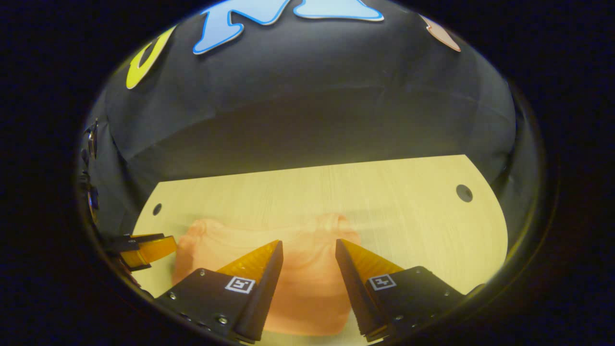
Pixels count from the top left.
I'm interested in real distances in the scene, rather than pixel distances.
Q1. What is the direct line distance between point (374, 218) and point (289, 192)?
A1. 19.3 centimeters

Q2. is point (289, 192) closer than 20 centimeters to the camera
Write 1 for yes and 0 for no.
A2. 0

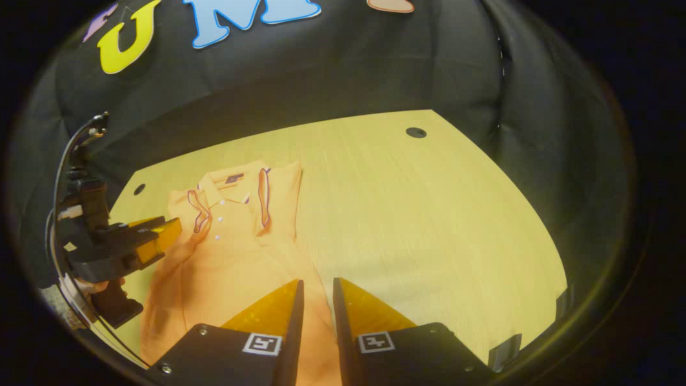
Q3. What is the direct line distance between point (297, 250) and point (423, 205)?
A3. 22.2 centimeters

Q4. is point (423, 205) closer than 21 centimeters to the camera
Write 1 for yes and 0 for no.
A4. 0

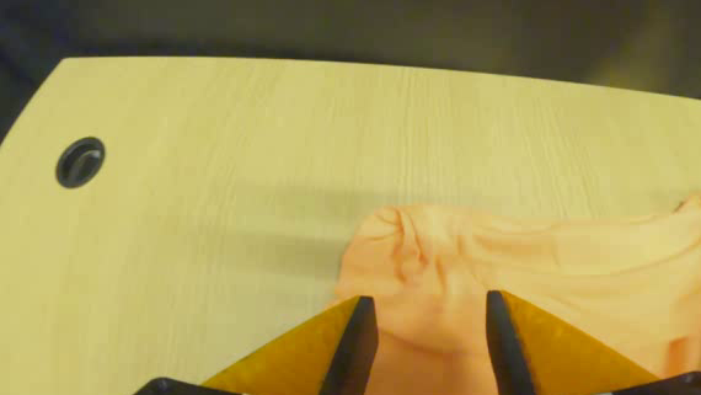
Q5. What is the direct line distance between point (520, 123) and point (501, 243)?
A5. 13.3 centimeters

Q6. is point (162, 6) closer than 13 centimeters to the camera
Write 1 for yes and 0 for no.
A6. 0

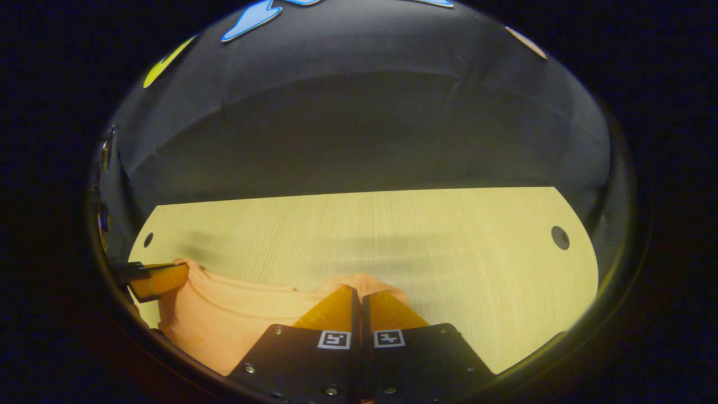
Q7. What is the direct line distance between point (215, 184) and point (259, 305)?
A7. 30.7 centimeters

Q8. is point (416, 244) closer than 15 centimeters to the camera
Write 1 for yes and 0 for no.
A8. 0

